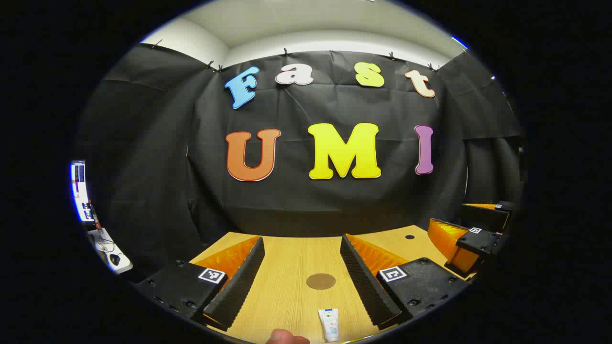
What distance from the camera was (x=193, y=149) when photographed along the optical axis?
0.67 metres

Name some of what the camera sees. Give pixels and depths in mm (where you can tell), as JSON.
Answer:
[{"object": "wooden desktop", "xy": [287, 286], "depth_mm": 335}, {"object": "white toothpaste tube", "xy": [329, 324]}, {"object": "round brown coaster", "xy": [321, 281], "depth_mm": 360}]

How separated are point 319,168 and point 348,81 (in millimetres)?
600

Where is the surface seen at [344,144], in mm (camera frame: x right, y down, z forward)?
(186, -172, 684)

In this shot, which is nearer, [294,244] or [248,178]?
[294,244]

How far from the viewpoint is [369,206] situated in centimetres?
68.0

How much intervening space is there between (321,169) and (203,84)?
3.223 feet

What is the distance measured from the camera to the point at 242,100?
0.69 metres

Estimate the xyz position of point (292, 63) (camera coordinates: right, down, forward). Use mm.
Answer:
(-76, -785, 689)

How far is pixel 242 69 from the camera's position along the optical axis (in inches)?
27.41

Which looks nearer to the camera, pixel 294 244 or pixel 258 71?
pixel 294 244

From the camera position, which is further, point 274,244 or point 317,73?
point 317,73

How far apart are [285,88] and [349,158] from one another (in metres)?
0.55

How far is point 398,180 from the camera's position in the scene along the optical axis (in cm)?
66.0

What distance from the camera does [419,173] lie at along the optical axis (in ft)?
2.11

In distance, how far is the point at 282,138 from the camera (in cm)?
70.6

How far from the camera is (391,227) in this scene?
678 mm

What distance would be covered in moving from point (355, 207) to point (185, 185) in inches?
35.94
